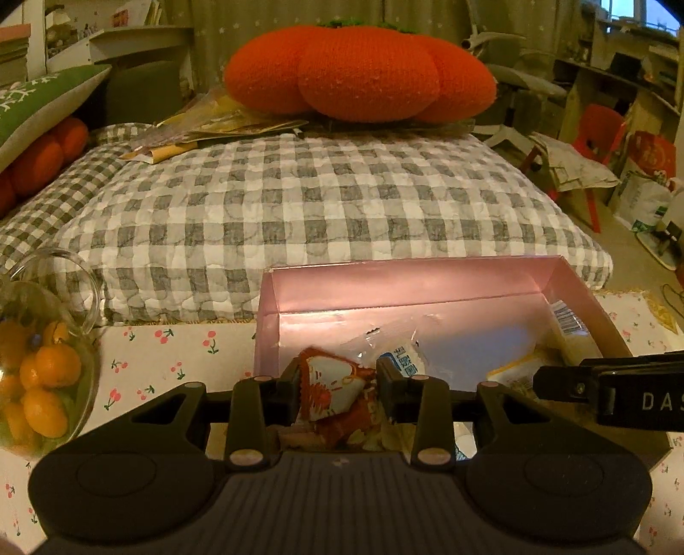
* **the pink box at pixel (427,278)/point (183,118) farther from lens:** point (183,118)
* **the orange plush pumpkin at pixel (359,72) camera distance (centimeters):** 24.7
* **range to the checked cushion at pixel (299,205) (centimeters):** 23.5
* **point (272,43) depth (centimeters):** 26.6
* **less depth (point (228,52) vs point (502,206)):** point (502,206)
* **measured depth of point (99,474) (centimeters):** 4.3
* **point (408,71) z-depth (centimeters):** 24.9
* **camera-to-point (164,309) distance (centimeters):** 22.5
